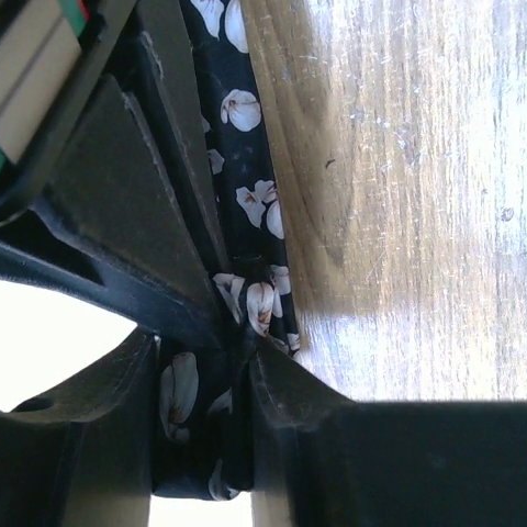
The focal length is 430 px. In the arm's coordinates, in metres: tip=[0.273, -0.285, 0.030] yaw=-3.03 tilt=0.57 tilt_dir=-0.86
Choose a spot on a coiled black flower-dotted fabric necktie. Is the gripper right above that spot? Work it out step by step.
Coiled black flower-dotted fabric necktie: pixel (202, 461)
Going straight down, the gripper lands at: (220, 303)
Error right in the image ≈ 0.018 m (as if seen from straight overhead; perspective puts the point's pixel left of the landing spot)
Error up in the image ≈ -0.013 m
Image right, in the arm's axes = (cos(yaw), sin(yaw)) = (cos(-3.03), sin(-3.03)) = (-0.994, -0.111)
Image up, in the arm's axes = (-sin(yaw), cos(yaw)) = (0.111, -0.994)
Move = error right × image right + error up × image up = 0.018 × (-0.994, -0.111) + (-0.013) × (0.111, -0.994) = (-0.019, 0.011) m
Goal = tip + move = (0.273, -0.285) + (-0.019, 0.011) = (0.254, -0.274) m
Distance to move = √((-0.019)² + 0.011²) = 0.022 m
Lined up (within 0.02 m)? 0.022 ≥ 0.02, so no
